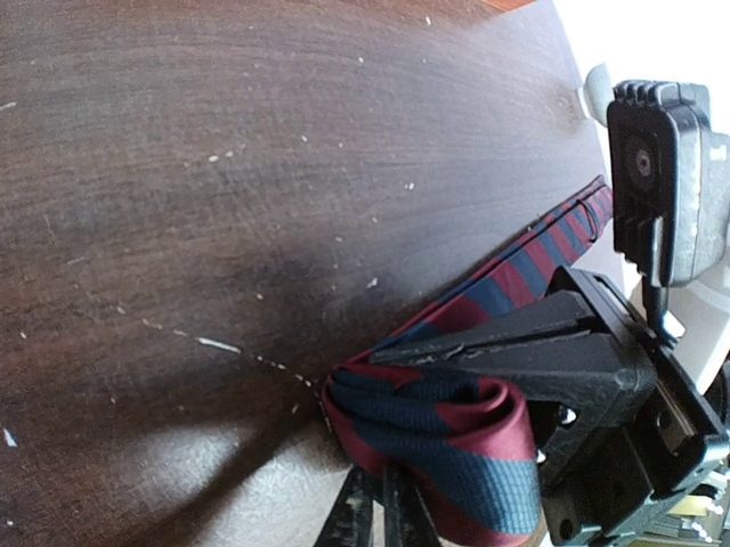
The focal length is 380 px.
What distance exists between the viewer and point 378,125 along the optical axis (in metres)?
0.146

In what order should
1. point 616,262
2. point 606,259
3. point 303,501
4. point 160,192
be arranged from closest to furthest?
point 160,192
point 303,501
point 606,259
point 616,262

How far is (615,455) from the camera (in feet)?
0.321

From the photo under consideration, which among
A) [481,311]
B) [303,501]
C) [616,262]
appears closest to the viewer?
[303,501]

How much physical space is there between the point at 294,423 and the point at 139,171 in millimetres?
84

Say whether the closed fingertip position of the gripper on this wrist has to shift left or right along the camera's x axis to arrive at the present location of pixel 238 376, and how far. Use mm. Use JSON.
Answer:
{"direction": "left", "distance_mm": 38}

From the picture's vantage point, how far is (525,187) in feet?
0.831

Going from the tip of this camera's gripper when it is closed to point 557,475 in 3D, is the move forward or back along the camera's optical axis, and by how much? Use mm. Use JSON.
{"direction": "forward", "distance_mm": 20}

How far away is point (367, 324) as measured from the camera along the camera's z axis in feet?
0.444

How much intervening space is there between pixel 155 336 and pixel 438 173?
5.47 inches

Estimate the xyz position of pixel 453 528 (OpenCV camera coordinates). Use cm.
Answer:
(1.9, 6.1, 8.1)

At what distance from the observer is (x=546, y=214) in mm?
280

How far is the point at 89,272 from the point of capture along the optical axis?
2.82 inches

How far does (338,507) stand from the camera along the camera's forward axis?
7.1 centimetres

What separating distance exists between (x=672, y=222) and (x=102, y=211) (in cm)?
13.9

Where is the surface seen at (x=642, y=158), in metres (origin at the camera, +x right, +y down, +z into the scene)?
(0.072, -0.034, 0.083)

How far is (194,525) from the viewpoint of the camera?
8.3 centimetres

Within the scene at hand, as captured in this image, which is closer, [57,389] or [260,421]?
[57,389]

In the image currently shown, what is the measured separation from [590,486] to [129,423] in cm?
14.0

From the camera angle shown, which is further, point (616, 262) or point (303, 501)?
point (616, 262)

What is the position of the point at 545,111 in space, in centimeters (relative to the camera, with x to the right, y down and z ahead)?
(16.4, -16.8, 32.1)

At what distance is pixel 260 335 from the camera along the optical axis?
104 millimetres

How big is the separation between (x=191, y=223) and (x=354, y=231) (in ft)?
0.191

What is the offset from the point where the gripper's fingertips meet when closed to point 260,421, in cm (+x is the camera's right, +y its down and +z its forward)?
(-3.4, -1.3, 0.8)

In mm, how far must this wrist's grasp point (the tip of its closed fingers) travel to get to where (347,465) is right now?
34

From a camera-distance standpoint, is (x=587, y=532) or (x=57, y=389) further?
(x=587, y=532)
